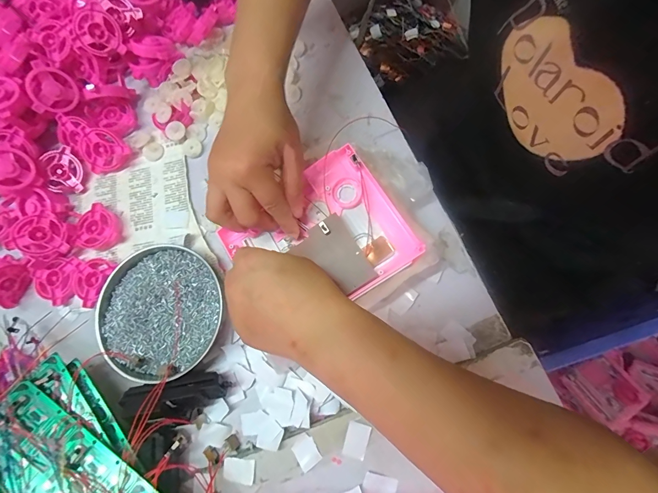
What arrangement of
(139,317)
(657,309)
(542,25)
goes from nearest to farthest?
(542,25) < (139,317) < (657,309)

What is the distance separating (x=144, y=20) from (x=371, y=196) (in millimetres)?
374

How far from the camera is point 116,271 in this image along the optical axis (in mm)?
359

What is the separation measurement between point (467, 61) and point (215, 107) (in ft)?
1.030

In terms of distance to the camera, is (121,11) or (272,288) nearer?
(272,288)

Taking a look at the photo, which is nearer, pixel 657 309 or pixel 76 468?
pixel 76 468

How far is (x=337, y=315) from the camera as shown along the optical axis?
223 mm

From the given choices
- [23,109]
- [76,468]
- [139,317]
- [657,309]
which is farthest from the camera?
[657,309]

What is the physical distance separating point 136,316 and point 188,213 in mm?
123

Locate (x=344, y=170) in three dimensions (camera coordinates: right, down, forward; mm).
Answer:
(16, -77, 339)

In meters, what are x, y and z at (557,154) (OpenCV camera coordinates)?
(0.163, -0.065, 0.239)

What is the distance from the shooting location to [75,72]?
0.408m

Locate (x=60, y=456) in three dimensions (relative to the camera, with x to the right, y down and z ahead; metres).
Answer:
(-0.227, 0.178, 0.284)

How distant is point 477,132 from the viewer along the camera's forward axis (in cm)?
39.2

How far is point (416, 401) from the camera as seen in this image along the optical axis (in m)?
0.191

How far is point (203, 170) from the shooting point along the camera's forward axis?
39.7cm

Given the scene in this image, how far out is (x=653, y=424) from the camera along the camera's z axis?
2.441ft

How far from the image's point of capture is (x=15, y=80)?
0.380m

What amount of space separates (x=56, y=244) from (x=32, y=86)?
0.178m

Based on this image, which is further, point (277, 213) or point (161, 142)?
point (161, 142)

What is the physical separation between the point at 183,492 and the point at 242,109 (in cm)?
35.2

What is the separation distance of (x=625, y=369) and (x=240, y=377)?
0.914m

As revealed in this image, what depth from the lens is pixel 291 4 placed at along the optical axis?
11.20 inches
